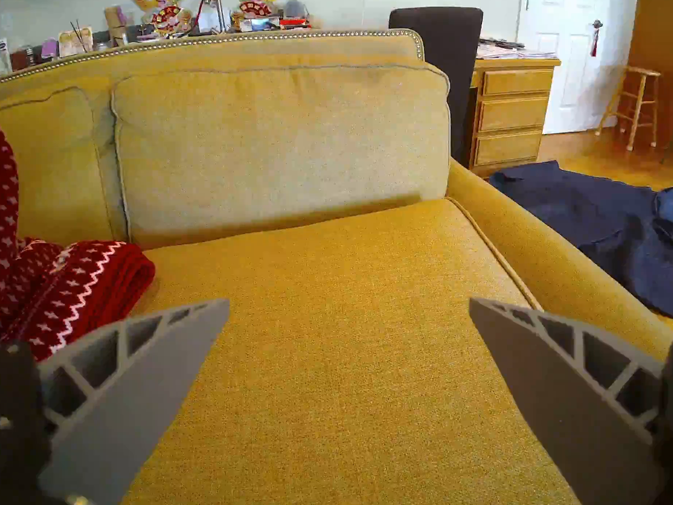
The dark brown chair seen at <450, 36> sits 1486 mm from the camera.
